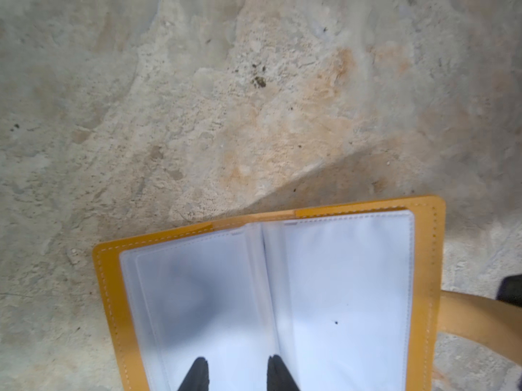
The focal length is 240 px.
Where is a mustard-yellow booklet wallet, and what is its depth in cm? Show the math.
Position in the image: (312, 286)
Edges: (111, 333), (439, 295)
Size in the image = sqrt((439 - 111)^2 + (333 - 295)^2) = 330 px
True size ≈ 17.1 cm
Depth = focal length * true size / size in the image = 240 * 17.1 / 330 = 12.4 cm
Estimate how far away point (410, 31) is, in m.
0.12
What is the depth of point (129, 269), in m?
0.12
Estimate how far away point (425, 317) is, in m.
0.13
